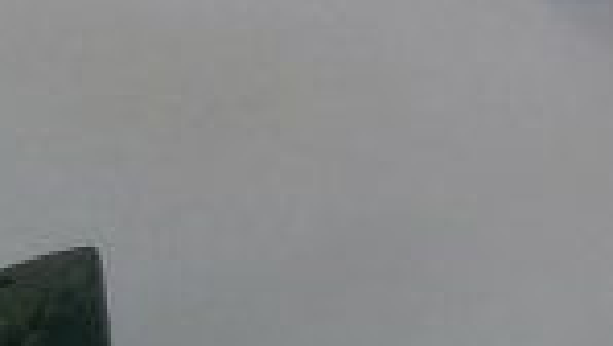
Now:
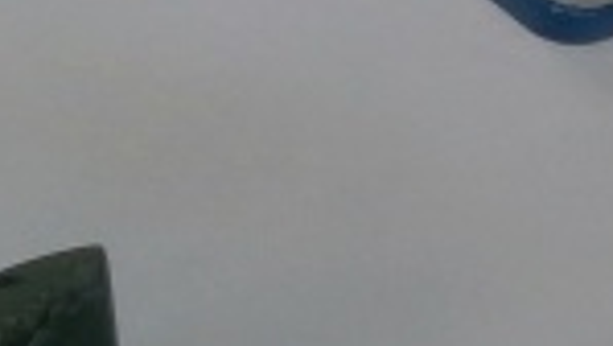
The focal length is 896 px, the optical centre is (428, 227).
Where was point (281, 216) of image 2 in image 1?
[271, 161]
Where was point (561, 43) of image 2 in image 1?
out of view
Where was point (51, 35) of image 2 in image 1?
out of view
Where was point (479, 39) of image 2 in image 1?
out of view
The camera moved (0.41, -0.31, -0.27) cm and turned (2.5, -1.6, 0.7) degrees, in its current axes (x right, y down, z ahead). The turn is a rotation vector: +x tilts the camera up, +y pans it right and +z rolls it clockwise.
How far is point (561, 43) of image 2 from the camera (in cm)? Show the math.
Same point in image 1: out of view, so can't triangulate
Depth by eye ~ 27.6 cm
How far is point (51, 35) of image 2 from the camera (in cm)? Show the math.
Same point in image 1: out of view, so can't triangulate
Depth by eye ~ 25.9 cm
